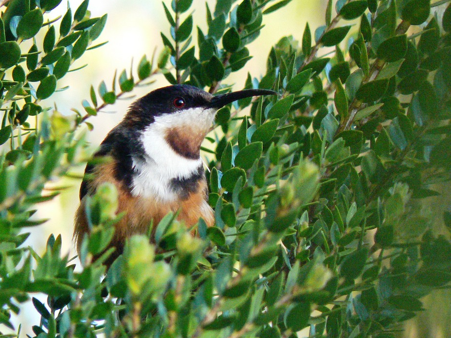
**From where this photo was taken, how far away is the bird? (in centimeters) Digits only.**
28.6

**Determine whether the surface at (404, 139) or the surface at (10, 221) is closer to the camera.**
surface at (10, 221)

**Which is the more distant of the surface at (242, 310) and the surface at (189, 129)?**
surface at (189, 129)

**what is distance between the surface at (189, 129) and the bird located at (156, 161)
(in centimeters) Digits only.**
3.2

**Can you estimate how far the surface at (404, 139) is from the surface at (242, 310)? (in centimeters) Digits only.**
5.9

